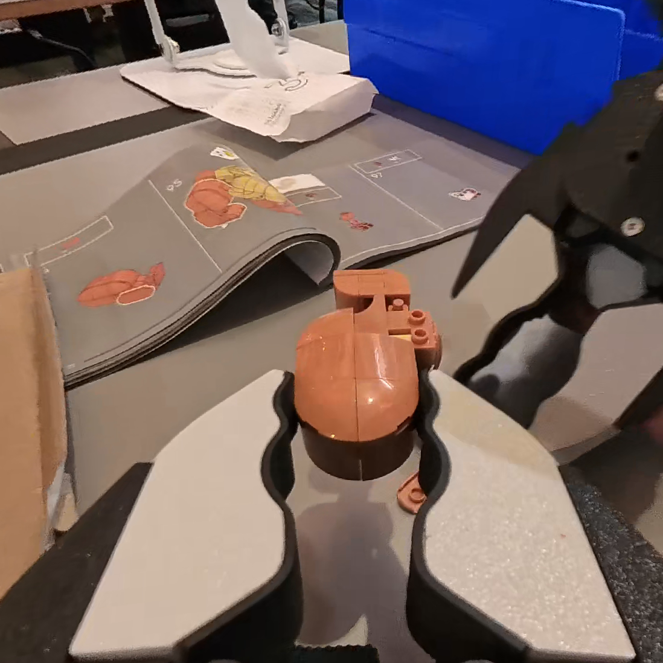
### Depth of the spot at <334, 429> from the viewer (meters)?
around 0.113 m

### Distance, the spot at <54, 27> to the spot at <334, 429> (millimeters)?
around 1847 mm

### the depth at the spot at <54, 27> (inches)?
around 62.1 in

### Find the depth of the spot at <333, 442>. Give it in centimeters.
around 11.3 cm

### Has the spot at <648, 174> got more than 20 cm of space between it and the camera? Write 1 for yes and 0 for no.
0

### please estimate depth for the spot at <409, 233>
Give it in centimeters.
around 33.6 cm

